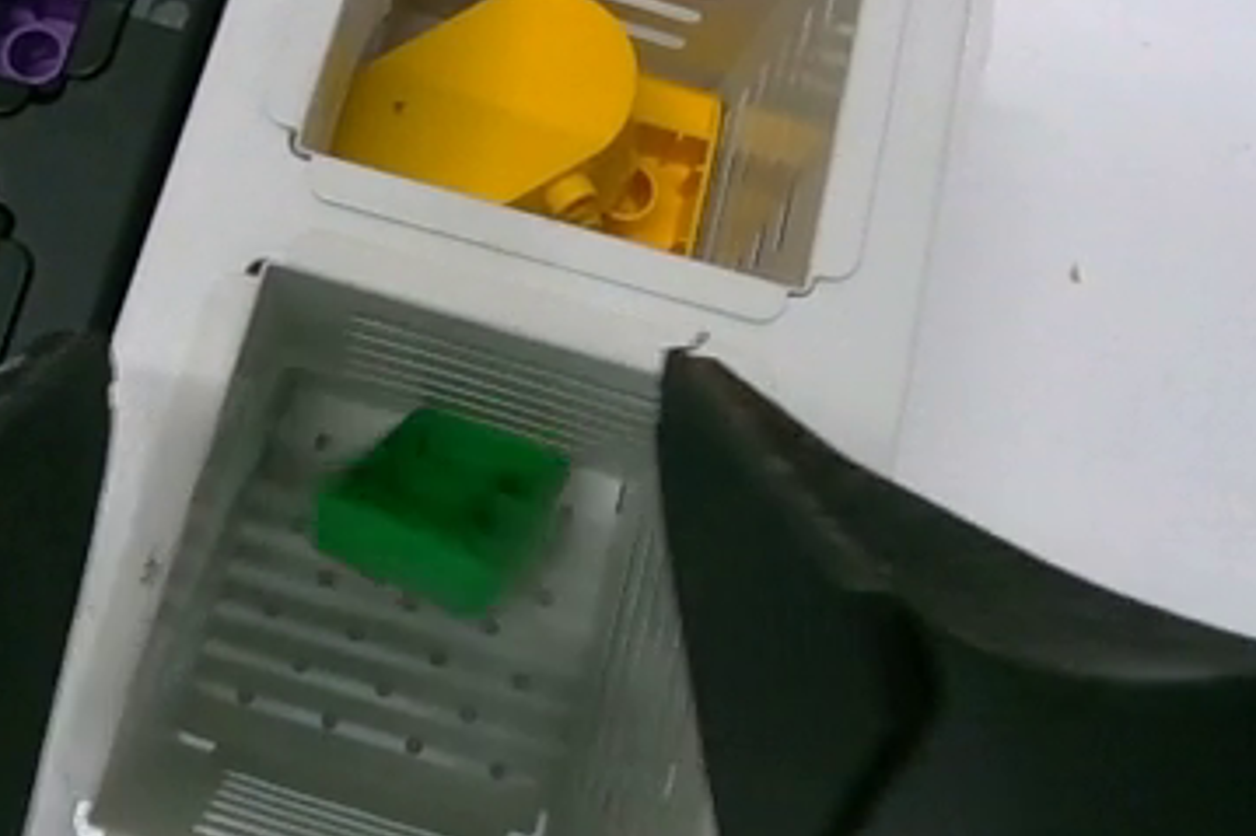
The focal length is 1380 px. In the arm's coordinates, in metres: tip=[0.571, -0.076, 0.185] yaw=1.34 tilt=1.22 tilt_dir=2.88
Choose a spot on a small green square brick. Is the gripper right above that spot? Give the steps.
Small green square brick: at (442, 512)
Spot straight below the gripper: (342, 514)
Offset right in the image ≈ 0.018 m
Offset up in the image ≈ 0.000 m
Image right, in the arm's axes = (cos(yaw), sin(yaw)) = (cos(1.34), sin(1.34)) = (0.229, 0.973)
Image up, in the arm's axes = (-sin(yaw), cos(yaw)) = (-0.973, 0.229)
Move = offset right · image right + offset up · image up = 0.018 · (0.229, 0.973) + 0.000 · (-0.973, 0.229) = (0.004, 0.018) m
Target = tip + move = (0.571, -0.076) + (0.004, 0.018) = (0.575, -0.058) m
Distance to move = √(0.004² + 0.018²) = 0.018 m
Lined up (within 0.02 m)? 0.018 < 0.02, so yes
